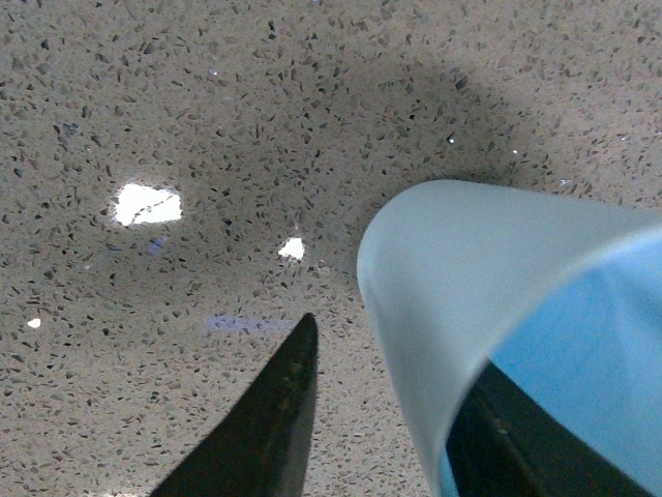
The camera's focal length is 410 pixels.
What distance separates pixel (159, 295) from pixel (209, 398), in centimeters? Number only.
4.3
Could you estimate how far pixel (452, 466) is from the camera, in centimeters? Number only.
8.5
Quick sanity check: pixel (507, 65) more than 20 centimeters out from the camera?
no
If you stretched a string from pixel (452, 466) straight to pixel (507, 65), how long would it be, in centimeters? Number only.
12.0
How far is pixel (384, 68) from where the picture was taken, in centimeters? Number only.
12.5
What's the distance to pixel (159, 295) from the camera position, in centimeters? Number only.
13.2
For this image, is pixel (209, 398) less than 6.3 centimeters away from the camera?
no
